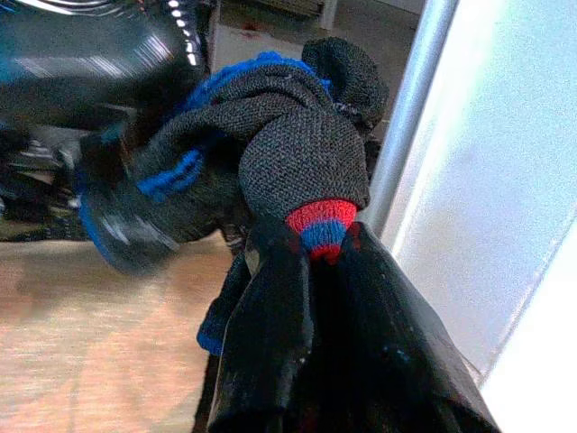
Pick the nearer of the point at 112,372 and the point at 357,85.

point at 357,85

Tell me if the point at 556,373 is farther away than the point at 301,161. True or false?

true

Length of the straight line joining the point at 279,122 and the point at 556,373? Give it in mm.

284

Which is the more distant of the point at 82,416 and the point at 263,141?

point at 82,416

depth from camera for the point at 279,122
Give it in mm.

93

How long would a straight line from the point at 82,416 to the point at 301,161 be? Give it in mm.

405

